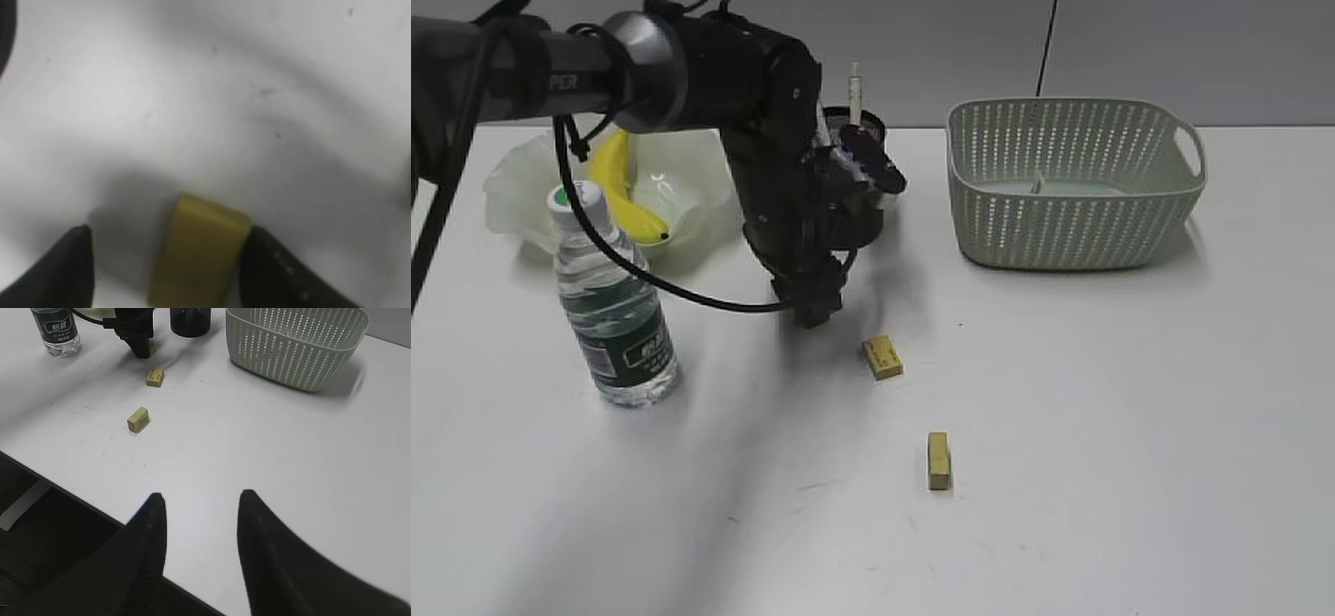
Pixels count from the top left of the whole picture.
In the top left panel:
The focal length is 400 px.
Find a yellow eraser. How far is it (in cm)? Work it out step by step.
Pixel: (197, 265)
Edge pixels: (160, 246), (233, 272)
Size in pixels = √((233 − 160)² + (272 − 246)²) = 77 px
True size ≈ 2.2 cm
Depth = focal length × true size / size in pixels = 400 × 2.2 / 77 = 11.4 cm
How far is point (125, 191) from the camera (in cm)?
12.8
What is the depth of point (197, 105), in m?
0.119
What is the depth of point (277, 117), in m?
0.117
